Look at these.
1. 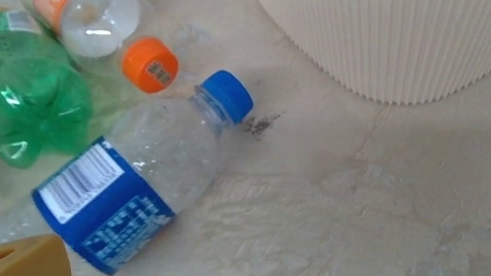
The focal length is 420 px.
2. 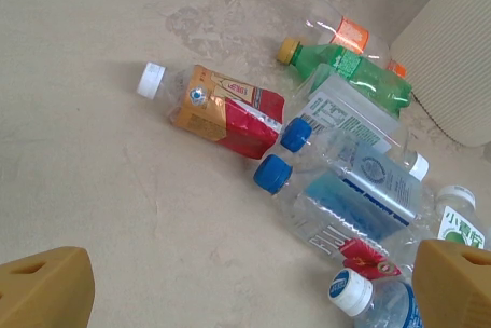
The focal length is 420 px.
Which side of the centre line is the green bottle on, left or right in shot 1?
left

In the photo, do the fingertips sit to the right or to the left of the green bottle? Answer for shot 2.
left

